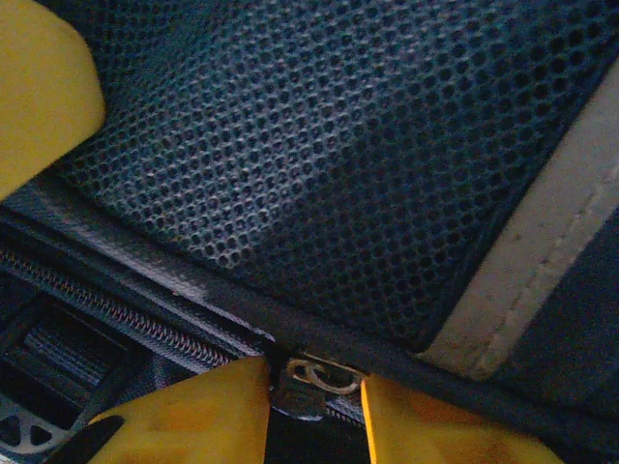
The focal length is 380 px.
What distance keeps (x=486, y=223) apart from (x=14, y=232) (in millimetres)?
110

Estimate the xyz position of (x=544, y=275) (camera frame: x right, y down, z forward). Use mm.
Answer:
(40, 7, 65)

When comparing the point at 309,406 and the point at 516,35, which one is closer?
the point at 516,35

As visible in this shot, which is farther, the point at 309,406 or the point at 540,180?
the point at 309,406

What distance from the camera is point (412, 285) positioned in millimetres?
73

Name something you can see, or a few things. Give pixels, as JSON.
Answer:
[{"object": "mesh pocket", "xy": [320, 145]}]

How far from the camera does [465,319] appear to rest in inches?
2.77

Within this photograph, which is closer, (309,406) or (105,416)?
(105,416)

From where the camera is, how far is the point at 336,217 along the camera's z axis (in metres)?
0.072

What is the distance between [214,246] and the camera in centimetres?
7.9

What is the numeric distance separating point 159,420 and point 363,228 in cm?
5.0

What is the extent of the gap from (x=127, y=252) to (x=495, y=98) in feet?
0.254

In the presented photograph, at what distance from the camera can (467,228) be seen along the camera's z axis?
0.223 feet

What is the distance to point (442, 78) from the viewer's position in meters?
0.064

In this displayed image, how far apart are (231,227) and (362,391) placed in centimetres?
4.4

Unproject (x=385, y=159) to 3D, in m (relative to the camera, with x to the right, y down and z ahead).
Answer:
(0.013, -0.013, 0.069)

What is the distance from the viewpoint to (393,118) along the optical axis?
6.7cm

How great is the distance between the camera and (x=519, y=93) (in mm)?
62
